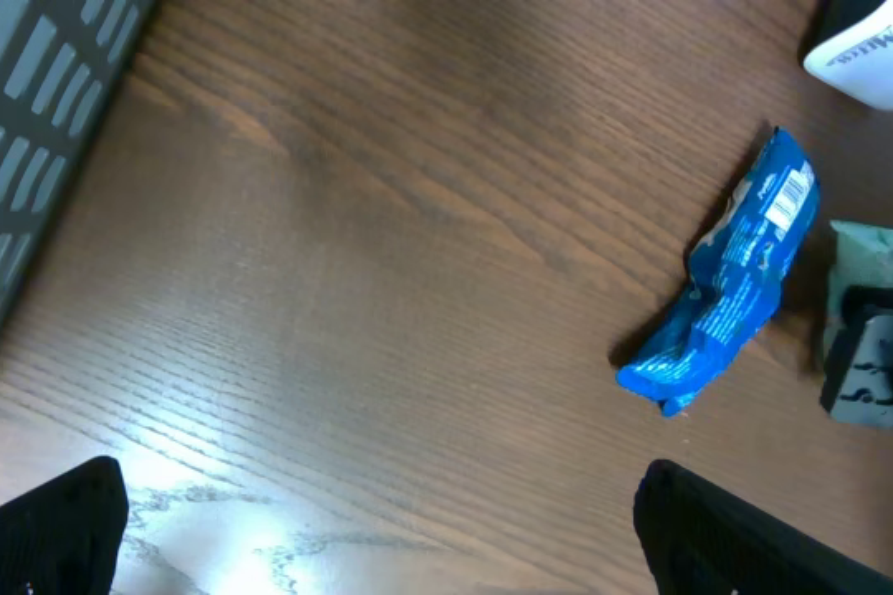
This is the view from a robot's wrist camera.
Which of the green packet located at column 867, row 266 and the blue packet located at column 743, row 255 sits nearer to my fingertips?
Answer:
the blue packet
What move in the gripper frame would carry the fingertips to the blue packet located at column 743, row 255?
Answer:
20.7 cm to the right, then 3.8 cm down, then 21.0 cm forward
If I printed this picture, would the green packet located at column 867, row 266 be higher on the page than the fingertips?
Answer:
yes
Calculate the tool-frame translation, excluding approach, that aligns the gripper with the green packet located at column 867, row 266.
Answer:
31.0 cm to the right, then 5.7 cm down
